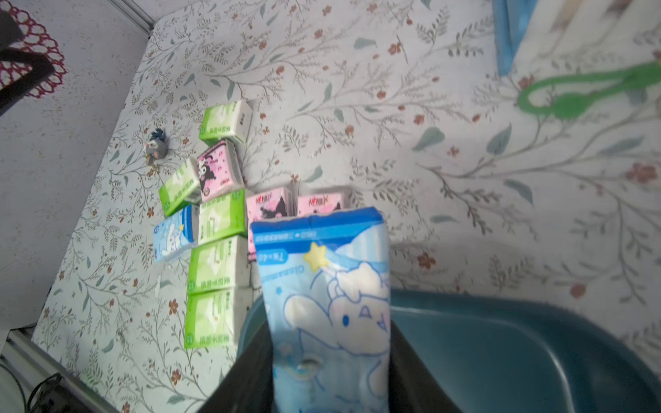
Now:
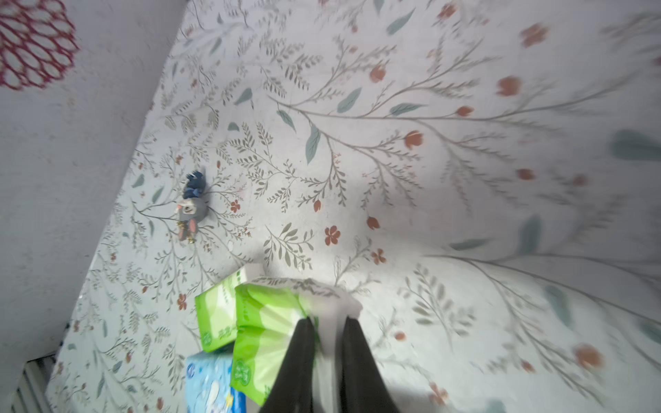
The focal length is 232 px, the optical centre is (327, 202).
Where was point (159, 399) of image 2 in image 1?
[135, 280]
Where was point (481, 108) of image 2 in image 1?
[308, 45]
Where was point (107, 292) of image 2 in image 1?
[89, 238]
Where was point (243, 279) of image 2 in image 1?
[188, 162]
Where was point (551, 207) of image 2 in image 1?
[336, 76]
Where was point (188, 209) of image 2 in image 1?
[152, 145]
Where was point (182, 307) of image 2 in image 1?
[151, 215]
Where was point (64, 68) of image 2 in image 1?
[55, 85]
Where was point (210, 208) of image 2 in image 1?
[169, 148]
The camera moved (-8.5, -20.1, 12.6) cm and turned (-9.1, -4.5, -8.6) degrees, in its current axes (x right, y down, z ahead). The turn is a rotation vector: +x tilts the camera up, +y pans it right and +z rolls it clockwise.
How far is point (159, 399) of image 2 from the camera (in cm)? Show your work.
Match in image 1: (135, 280)
Lens distortion: small, but non-square pixels can throw off triangulation
Depth by eye ≈ 26.4 cm
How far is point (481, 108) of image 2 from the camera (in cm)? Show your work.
Match in image 1: (308, 45)
Lens distortion: small, but non-square pixels can throw off triangulation
Depth by eye ≈ 18.0 cm
